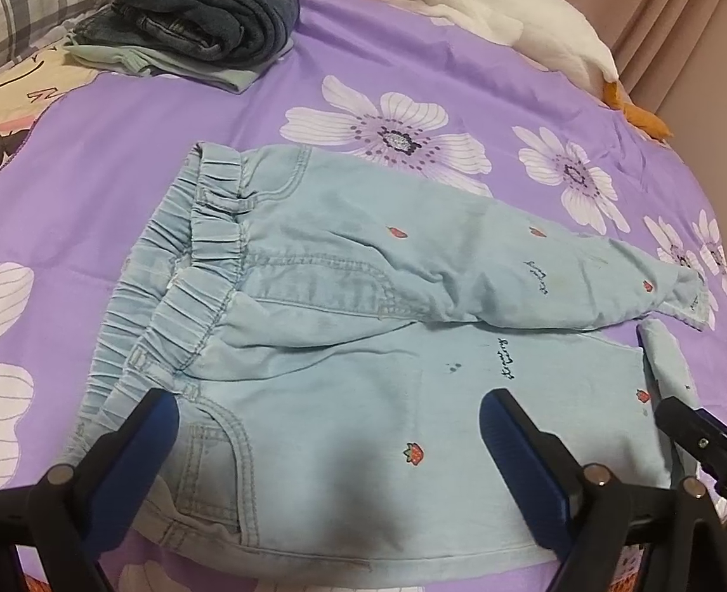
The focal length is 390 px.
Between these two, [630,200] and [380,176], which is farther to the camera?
[630,200]

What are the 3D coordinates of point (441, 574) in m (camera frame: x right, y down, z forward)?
(0.044, 0.148, 0.167)

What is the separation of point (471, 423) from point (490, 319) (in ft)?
0.246

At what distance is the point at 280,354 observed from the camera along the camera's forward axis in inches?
8.14

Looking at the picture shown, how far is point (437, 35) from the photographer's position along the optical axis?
20.32 inches

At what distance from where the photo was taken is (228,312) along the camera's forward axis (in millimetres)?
196

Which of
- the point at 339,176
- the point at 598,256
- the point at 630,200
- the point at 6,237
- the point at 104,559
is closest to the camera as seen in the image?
the point at 104,559

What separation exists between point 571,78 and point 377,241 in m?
0.803

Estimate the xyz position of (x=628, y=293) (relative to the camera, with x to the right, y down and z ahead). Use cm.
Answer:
(26.8, 0.0, 32.7)

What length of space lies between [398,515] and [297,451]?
0.210 feet

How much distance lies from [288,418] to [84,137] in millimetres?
270

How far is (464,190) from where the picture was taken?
35.8cm

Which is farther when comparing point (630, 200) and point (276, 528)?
point (630, 200)

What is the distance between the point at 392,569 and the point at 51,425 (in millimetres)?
188

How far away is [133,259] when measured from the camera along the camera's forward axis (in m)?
0.193

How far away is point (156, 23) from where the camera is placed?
0.287 metres

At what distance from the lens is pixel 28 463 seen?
127 millimetres

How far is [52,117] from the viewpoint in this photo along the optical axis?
22.4 cm

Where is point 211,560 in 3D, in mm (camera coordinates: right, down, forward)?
(-66, 121, 137)

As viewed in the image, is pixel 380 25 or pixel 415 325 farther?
pixel 380 25

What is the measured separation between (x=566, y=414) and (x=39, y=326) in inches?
14.22

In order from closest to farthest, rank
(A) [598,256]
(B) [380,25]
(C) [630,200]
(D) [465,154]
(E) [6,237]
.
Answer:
(E) [6,237] < (A) [598,256] < (D) [465,154] < (B) [380,25] < (C) [630,200]

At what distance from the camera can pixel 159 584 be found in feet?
0.422
